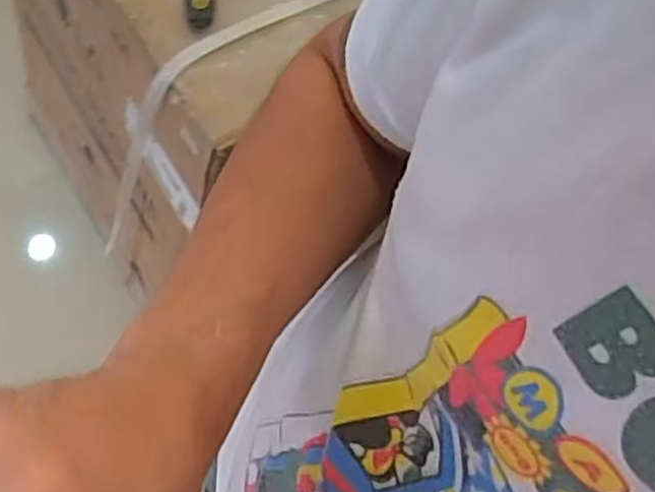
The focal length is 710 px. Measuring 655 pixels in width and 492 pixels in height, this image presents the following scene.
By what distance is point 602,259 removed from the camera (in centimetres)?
22.8

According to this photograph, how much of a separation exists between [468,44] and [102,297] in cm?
127.8

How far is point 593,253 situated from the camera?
0.230 meters

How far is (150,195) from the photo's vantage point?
0.986 meters

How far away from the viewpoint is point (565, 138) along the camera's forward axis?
235 millimetres

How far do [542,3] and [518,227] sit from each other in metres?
0.072

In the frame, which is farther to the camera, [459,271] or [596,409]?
[459,271]

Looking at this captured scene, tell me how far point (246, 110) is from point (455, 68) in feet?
1.442

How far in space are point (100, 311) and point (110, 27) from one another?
2.500 ft

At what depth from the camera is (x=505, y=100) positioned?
25.0cm

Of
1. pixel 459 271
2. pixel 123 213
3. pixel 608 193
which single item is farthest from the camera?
pixel 123 213

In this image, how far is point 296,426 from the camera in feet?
1.231

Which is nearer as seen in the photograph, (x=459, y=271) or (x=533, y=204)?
(x=533, y=204)

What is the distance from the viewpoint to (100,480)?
0.778 feet

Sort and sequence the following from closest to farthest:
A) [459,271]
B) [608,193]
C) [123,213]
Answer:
[608,193] < [459,271] < [123,213]

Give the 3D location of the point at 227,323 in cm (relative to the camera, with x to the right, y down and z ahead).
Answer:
(-4.5, 3.3, 31.4)

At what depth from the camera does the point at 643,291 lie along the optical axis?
8.69 inches

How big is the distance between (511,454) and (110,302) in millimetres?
1257

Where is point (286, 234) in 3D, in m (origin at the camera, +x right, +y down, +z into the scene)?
(-0.022, -0.007, 0.355)

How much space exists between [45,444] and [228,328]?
0.099 meters

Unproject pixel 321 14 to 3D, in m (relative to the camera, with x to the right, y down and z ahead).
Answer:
(-0.007, -0.242, 0.735)

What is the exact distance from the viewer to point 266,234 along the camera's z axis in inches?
13.80
